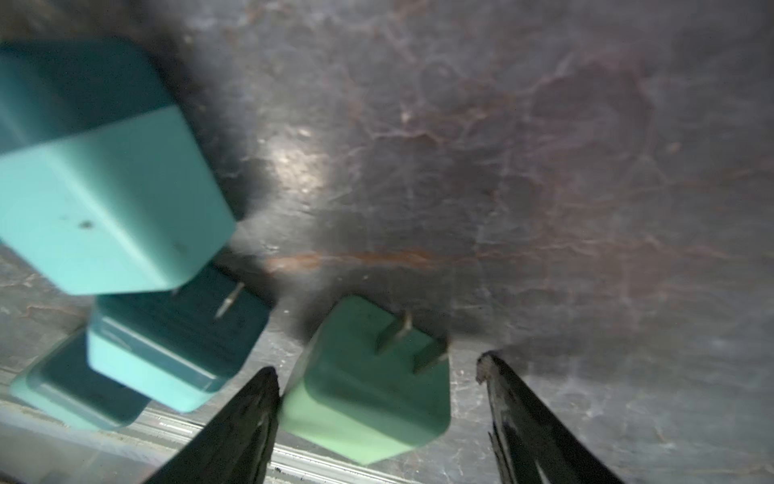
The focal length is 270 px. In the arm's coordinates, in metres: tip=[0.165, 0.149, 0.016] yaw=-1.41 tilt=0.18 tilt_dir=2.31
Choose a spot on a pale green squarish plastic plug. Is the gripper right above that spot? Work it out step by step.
Pale green squarish plastic plug: pixel (367, 404)
Going straight down, the gripper lands at: (383, 392)
Offset right in the picture ~ -0.004 m
Offset up in the picture ~ 0.014 m (measured in the arm's xy plane; from this camera angle, the point appears below the landing spot)
Picture right, in the arm's axes = (cos(yaw), sin(yaw)) = (cos(-1.41), sin(-1.41)) = (0.160, -0.987)
Picture up, in the arm's axes = (-sin(yaw), cos(yaw)) = (0.987, 0.160)
Move = offset right * picture right + offset up * picture up = -0.004 * (0.160, -0.987) + 0.014 * (0.987, 0.160) = (0.013, 0.006) m
Goal = tip + move = (0.165, 0.149) + (0.013, 0.006) = (0.178, 0.155) m
Length of the move = sqrt(0.013**2 + 0.006**2) = 0.014 m
Lined up (within 0.02 m)? 0.014 < 0.02, so yes
